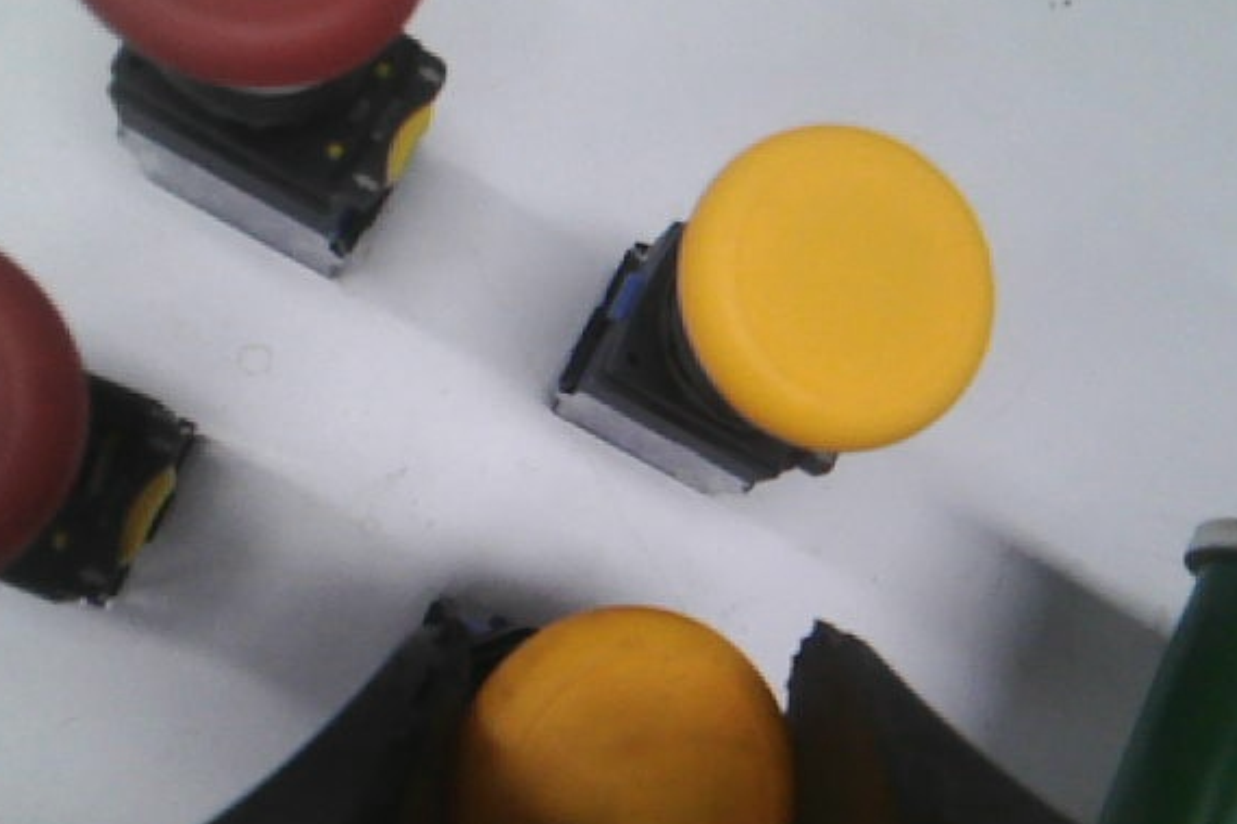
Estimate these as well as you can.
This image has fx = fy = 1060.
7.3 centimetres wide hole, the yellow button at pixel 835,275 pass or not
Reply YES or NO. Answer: YES
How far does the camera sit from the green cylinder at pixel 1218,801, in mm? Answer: Roughly 136 millimetres
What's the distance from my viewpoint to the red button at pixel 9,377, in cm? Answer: Roughly 9.9 centimetres
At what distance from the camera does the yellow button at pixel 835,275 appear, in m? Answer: Roughly 0.122 metres
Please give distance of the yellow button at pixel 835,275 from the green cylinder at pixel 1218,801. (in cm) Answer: Roughly 8.3 centimetres
